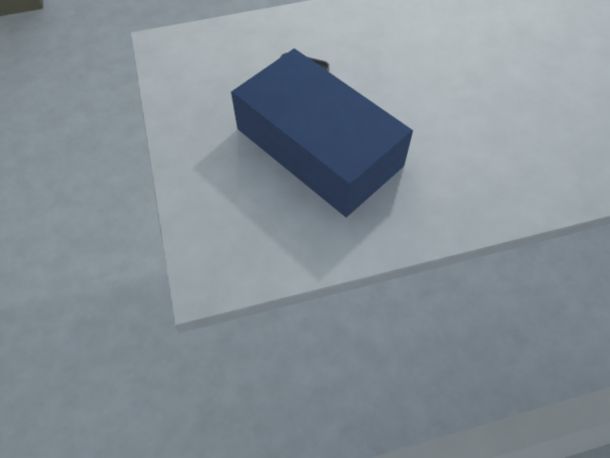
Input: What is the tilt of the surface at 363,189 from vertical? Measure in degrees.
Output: 0°
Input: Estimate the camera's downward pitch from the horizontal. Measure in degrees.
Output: 59°
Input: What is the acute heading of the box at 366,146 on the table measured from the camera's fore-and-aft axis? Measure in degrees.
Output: 44°
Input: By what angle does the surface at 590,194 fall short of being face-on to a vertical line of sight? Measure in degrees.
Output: 0°
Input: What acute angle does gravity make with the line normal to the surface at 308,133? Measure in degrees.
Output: 0°
